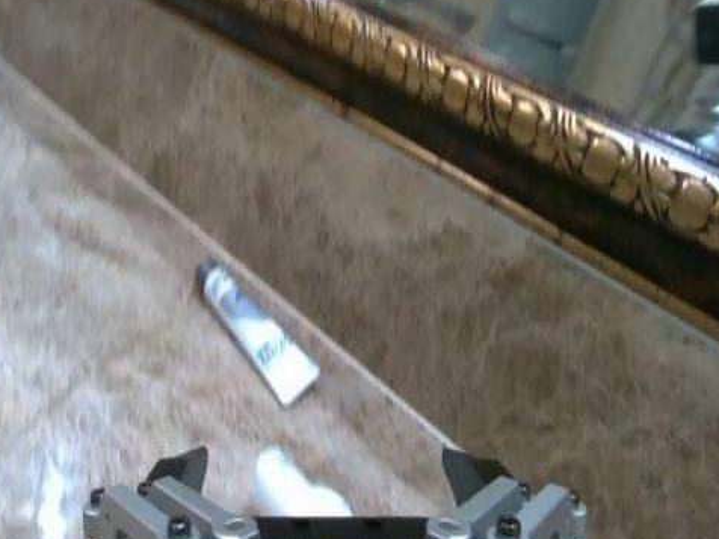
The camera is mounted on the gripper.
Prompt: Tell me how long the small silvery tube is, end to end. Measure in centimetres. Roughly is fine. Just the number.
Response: 11

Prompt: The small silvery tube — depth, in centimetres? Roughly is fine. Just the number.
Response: 34

